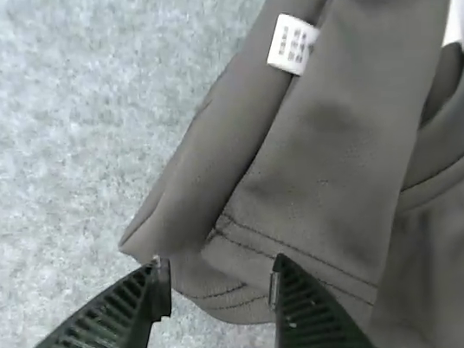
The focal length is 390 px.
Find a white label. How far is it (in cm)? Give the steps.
Location: (294, 37)
Edges: (282, 70), (300, 20)
Size in the image = sqrt((300 - 282)^2 + (70 - 20)^2) = 53 px
Actual size ≈ 1.5 cm
Depth = focal length * actual size / size in the image = 390 * 1.5 / 53 = 11.0 cm
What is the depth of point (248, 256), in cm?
13.3
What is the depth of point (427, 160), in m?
0.124
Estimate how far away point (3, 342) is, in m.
0.164
